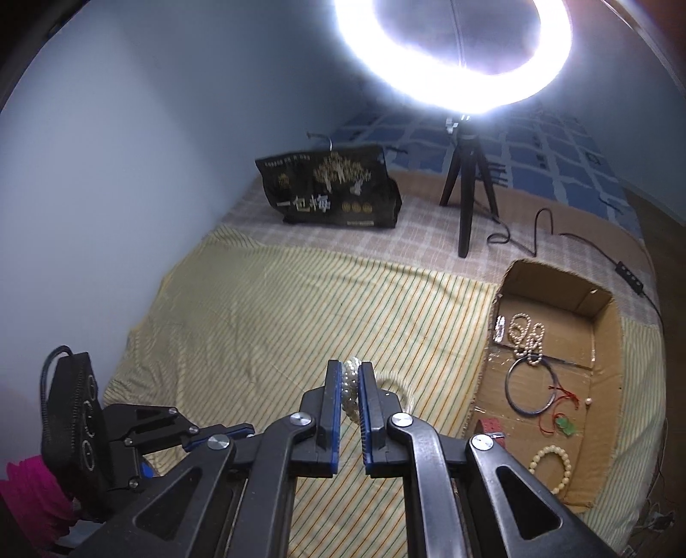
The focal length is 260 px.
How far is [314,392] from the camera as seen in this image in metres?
0.099

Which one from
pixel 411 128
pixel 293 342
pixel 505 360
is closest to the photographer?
pixel 505 360

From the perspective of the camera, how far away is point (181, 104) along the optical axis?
1.228 feet

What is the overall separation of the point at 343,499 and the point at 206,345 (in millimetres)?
308

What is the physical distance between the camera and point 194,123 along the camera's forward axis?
1.396ft

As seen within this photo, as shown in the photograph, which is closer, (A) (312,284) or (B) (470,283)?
(B) (470,283)

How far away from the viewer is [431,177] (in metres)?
0.495

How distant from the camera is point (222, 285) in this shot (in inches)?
17.62

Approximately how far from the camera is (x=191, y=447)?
0.503 ft

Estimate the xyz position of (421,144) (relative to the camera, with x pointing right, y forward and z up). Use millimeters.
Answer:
(209, 612, 422)

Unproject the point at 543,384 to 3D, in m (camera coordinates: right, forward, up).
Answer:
(0.230, 0.231, -0.099)

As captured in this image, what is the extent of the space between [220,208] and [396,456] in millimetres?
673

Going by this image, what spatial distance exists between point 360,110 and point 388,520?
4.169 ft

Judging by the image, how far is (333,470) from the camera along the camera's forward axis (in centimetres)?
6.5

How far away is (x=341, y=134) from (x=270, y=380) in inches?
32.53

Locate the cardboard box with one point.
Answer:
(605,326)

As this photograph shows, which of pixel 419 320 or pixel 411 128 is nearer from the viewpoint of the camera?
pixel 419 320

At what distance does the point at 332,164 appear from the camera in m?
0.370
